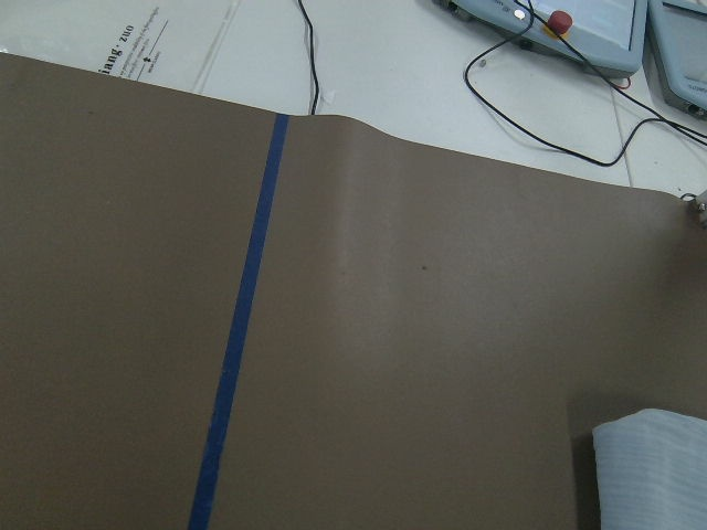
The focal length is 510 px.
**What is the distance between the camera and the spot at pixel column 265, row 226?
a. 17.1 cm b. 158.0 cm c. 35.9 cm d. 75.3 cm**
c.

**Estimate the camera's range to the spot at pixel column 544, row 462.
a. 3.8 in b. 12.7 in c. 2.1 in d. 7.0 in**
b.

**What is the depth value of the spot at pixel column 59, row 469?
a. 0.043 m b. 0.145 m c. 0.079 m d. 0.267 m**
d.

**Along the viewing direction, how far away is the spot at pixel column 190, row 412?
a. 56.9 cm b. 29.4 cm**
b.

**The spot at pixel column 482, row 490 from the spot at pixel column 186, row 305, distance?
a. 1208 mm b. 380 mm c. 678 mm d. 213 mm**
d.

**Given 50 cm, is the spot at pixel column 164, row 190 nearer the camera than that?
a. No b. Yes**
b.

